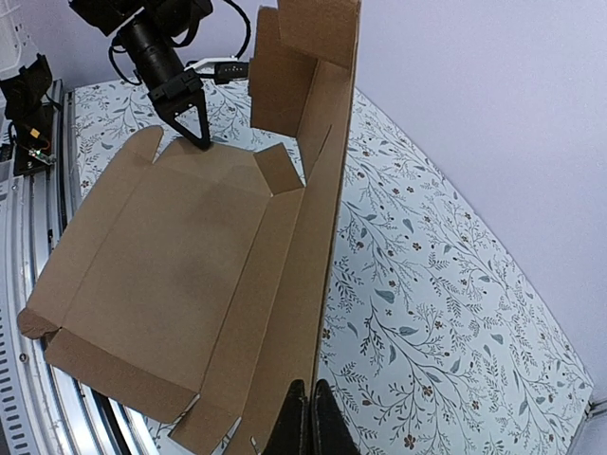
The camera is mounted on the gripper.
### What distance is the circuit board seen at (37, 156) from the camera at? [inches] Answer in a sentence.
The camera sees the circuit board seen at (37, 156) at a depth of 15.4 inches.

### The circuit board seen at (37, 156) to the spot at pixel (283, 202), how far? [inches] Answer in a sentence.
Going straight from the circuit board seen at (37, 156) to the spot at pixel (283, 202) covers 16.3 inches.

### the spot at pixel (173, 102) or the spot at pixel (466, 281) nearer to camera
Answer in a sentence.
The nearer to the camera, of the spot at pixel (173, 102) and the spot at pixel (466, 281), is the spot at pixel (173, 102).

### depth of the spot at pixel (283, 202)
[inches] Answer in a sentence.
Measured from the camera, the spot at pixel (283, 202) is 15.9 inches away.

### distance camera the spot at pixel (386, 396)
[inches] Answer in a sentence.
In camera coordinates, the spot at pixel (386, 396) has a depth of 14.0 inches.

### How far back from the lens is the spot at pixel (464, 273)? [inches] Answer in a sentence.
The spot at pixel (464, 273) is at a depth of 20.5 inches.

